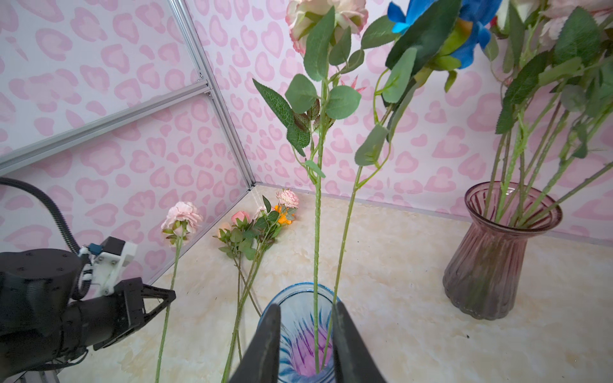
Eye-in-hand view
If a background remover erased everything farther away than the nearer of the pink rose at (352, 13) and the vase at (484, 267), would the pink rose at (352, 13) be erased?
no
Would a student be correct in claiming the camera is closer to the vase than to the pink rose at (352, 13)?
no
Turn the photo upside down with a half-turn. Is the vase then to the right or left of the pink rose at (352, 13)?
left
Which gripper side, right or left, should face the pink rose at (352, 13) for a sideways push, as the camera sees it?
right
Scanning the photo from top to bottom, do you reach the pink rose at (352, 13) before the vase?
yes
Viewing this photo on a small screen that starts at the top and scrolls down, which of the vase or the pink rose at (352, 13) comes into view first?
the pink rose
